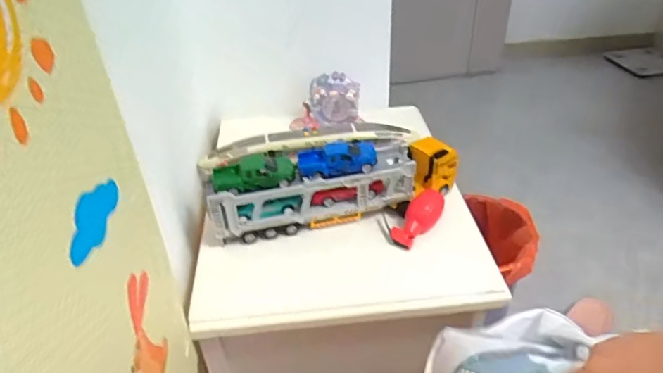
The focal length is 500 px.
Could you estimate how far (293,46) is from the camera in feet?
3.70

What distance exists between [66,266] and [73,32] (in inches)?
6.45

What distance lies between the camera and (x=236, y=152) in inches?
32.51

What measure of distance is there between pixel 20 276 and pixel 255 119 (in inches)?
40.08

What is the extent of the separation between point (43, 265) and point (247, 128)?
1.00 meters

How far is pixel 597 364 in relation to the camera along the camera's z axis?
0.42 m

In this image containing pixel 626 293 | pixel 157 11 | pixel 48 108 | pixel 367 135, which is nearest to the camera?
pixel 48 108

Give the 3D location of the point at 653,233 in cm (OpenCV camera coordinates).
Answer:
(98.8, 14.4, 154.8)

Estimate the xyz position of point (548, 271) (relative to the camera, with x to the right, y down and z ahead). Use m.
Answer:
(0.619, 0.242, 1.439)

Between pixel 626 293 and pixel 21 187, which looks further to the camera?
pixel 626 293

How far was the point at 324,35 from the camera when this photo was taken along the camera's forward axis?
1.09 meters

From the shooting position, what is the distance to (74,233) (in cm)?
33.6

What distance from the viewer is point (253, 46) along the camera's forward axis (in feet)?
3.73

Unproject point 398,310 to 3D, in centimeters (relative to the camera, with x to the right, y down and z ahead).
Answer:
(8.2, 15.2, 61.9)

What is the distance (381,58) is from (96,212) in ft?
2.76

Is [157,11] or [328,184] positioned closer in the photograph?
[328,184]

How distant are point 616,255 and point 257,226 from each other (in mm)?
1251

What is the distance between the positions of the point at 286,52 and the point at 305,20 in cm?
9.8

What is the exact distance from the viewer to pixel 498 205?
115.4 cm

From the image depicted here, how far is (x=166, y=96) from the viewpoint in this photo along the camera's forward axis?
1.20 m

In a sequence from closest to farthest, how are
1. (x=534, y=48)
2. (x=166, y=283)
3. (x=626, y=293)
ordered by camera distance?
(x=166, y=283) → (x=626, y=293) → (x=534, y=48)

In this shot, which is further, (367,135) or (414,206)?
(367,135)

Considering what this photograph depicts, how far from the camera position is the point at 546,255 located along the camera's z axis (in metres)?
1.47
